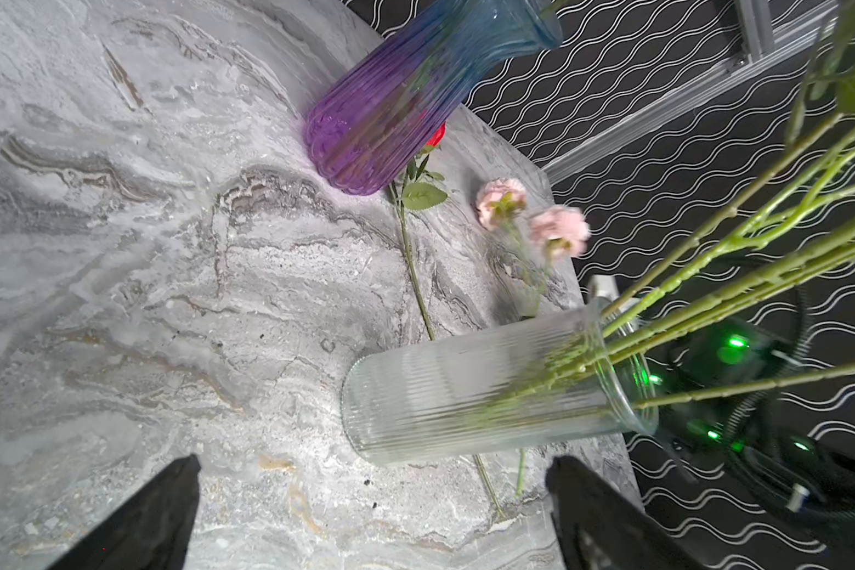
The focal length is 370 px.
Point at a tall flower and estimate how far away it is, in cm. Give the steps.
Position in the image: (559, 226)
Edge pixels: (548, 209), (571, 255)
Span in the image = sqrt((571 - 548)**2 + (255 - 209)**2) = 51 px
Physical span ~ 7.5 cm
Distance from the camera = focal length * physical span / span in the image = 370 * 7.5 / 51 = 54.4 cm
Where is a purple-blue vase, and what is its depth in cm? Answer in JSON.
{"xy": [384, 107], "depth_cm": 31.2}
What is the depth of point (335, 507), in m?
0.270
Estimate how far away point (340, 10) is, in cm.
50.5
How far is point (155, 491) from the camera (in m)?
0.079
